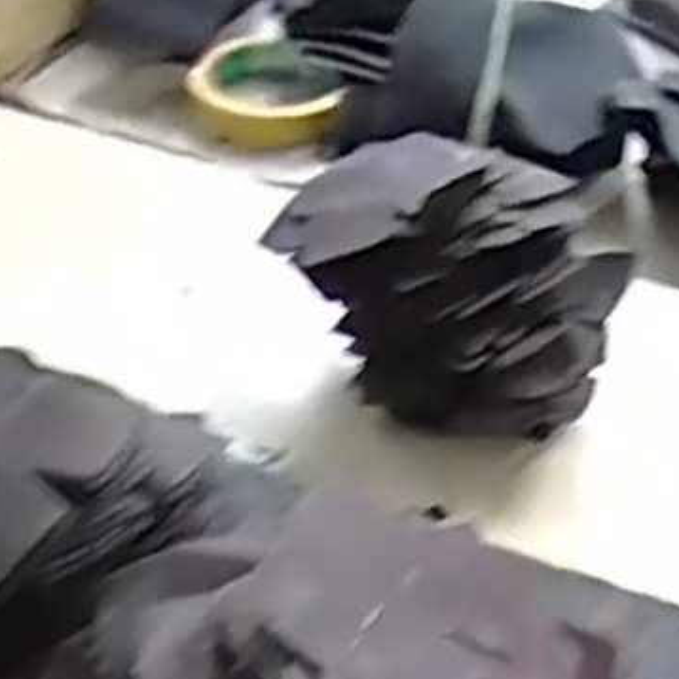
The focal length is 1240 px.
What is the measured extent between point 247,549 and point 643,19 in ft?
1.84

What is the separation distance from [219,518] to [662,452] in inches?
8.21

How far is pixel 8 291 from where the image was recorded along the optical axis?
582 millimetres

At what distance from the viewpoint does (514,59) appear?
652mm

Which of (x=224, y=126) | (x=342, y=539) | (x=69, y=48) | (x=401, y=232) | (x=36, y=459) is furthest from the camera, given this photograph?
(x=69, y=48)

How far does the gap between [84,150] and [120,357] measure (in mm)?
168

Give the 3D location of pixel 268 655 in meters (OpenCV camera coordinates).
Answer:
(-0.019, 0.083, 0.325)

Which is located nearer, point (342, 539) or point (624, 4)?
point (342, 539)

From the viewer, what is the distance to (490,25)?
2.182 ft

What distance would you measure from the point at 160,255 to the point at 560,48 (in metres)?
0.24

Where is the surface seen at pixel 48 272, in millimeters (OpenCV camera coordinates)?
(-135, -31, 593)

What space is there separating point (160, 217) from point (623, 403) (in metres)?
0.24

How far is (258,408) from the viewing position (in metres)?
0.52

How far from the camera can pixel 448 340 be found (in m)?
0.47

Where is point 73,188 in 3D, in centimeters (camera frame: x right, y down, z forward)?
(-13.3, -7.5, 64.1)

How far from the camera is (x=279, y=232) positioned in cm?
51.4

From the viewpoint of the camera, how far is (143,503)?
405 mm

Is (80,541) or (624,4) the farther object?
(624,4)

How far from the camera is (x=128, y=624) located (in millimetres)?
375

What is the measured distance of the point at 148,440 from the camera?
41.9cm

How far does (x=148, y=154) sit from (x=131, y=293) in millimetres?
114

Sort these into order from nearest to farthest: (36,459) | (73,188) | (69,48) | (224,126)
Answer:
(36,459) < (73,188) < (224,126) < (69,48)

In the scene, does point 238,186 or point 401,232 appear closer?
point 401,232
